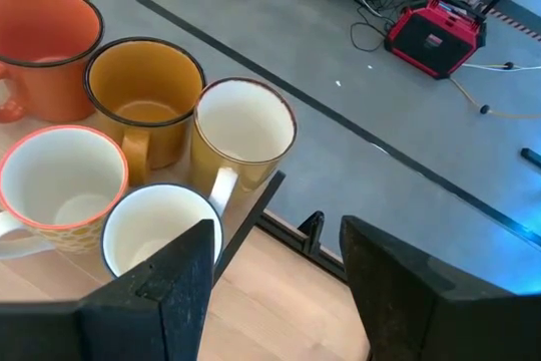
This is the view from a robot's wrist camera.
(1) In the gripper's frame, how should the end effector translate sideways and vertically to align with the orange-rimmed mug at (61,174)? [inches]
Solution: 6.9 to the left; 1.6 down
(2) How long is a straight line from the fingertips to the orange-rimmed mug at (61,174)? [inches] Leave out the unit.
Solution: 9.8
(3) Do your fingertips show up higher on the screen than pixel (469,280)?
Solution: yes
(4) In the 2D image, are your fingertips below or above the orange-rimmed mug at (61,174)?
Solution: below
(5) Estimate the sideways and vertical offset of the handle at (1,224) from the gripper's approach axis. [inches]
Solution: 7.1 to the left; 1.9 down
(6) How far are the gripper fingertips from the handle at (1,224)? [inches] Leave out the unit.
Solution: 8.3
